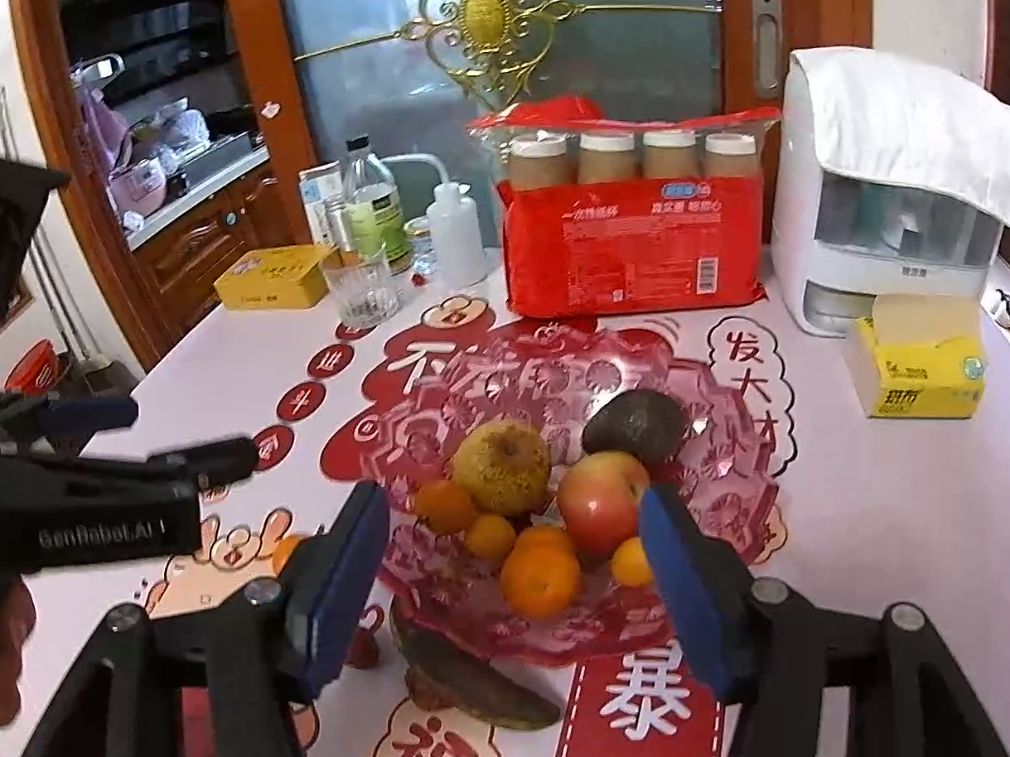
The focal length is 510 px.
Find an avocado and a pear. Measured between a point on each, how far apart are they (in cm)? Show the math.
Avocado: at (647, 424), depth ≈ 33.7 cm
Pear: at (500, 465), depth ≈ 32.6 cm
Offset in the image plane ≈ 10.3 cm
Depth offset = 33.7 − 32.6 = 1.1 cm
Total distance = √(offset in the image plane² + depth offset²) = √(10.3² + 1.1²) = 10.4 cm
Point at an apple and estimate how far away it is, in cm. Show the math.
Location: (601, 488)
Edge pixels: (586, 552), (612, 451)
Size in the image = √((612 − 586)² + (552 − 451)²) = 104 px
Actual size ≈ 6.7 cm
Distance from the camera = focal length × actual size / size in the image = 510 × 6.7 / 104 = 32.9 cm
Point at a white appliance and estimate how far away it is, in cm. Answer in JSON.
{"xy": [845, 241], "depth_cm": 39.7}
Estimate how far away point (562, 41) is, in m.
0.54
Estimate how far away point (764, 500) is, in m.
0.27
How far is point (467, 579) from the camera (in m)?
0.30
